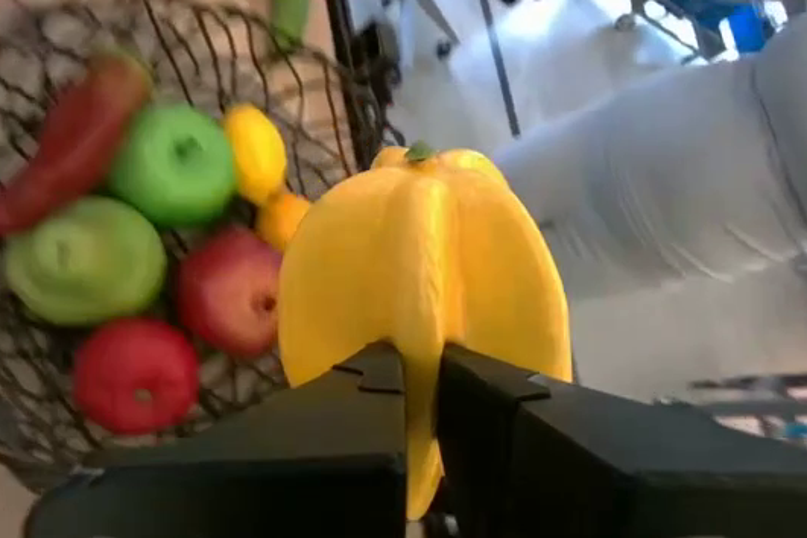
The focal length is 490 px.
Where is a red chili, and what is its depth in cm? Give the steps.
Pixel: (87, 120)
Edge pixels: (7, 234), (139, 64)
Span in the image = √((139 - 7)² + (234 - 64)²) = 215 px
True span ≈ 11.4 cm
Distance from the camera = focal length × true span / span in the image = 490 × 11.4 / 215 = 26.0 cm
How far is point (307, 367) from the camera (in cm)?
11.1
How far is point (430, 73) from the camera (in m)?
2.04
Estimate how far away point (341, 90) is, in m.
0.51
